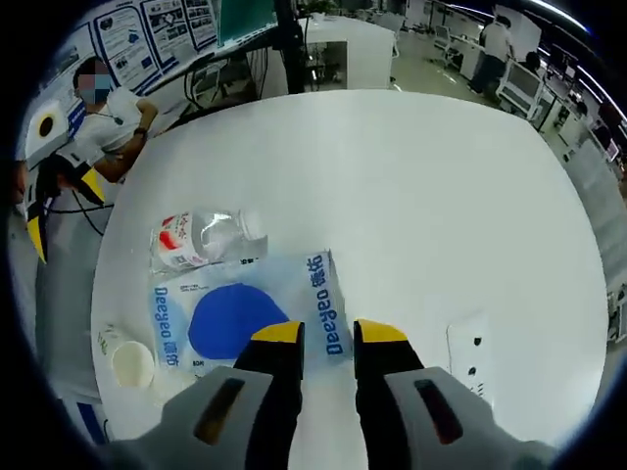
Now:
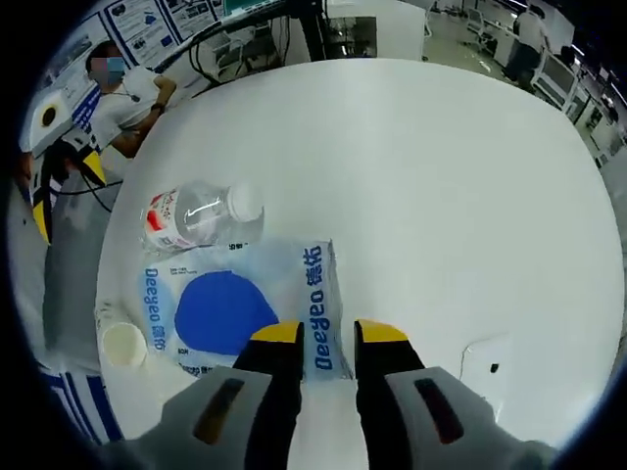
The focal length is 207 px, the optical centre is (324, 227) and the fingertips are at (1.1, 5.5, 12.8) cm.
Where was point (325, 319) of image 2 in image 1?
[333, 311]
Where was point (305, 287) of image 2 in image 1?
[310, 289]
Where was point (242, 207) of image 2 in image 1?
[254, 227]
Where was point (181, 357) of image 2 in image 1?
[197, 369]
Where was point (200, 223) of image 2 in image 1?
[210, 243]
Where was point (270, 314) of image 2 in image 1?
[281, 316]
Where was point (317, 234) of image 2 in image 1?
[317, 245]
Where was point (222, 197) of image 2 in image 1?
[235, 218]
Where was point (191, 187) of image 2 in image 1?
[199, 210]
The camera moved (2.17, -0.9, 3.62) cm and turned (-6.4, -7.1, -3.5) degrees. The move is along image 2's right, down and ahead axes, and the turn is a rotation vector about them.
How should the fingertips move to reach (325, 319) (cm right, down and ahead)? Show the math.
Same point in image 1: (333, 311)
Lens distortion: small
Corrected for the turn = (333, 311) rotated by (6.4, 7.1, 3.5) degrees = (354, 287)
Shift in y = 287 - 319 = -32 px
Pixels from centre = 287 - 227 = 60 px
Depth = (focal length * move down - pixels from centre * move ahead) / shift = (207 * (-0.9) - 60 * 3.62) / (-32) = (-186.3 - 217.2) / (-32) = -403.5 / (-32) = 12.6 cm
Right of the camera ≈ 0.1 cm
Down from the camera ≈ 6.1 cm
Offset = (right, down, depth) - fingertips = (0.1, 6.1, 12.6) - (1.1, 5.5, 12.8) = (-1.0, 0.6, -0.2) cm
Is that point where the fingertips would close? yes
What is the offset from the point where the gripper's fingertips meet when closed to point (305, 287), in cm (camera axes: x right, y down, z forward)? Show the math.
Same point in image 1: (310, 289)
Lens distortion: small
Corrected for the turn = (310, 289) rotated by (6.4, 7.1, 3.5) degrees = (333, 264)
Shift in x = 333 - 305 = 28 px
Pixels from centre = 333 - 324 = 9 px
Depth = (focal length * move right - pixels from centre * move ahead) / shift = (207 * 2.17 - 9 * 3.62) / 28 = (449.19 - 32.58) / 28 = 416.61 / 28 = 14.9 cm
Right of the camera ≈ -1.5 cm
Down from the camera ≈ 4.5 cm
Offset = (right, down, depth) - fingertips = (-1.5, 4.5, 14.9) - (1.1, 5.5, 12.8) = (-2.6, -1.0, 2.1) cm
Is that point where the fingertips would close? no
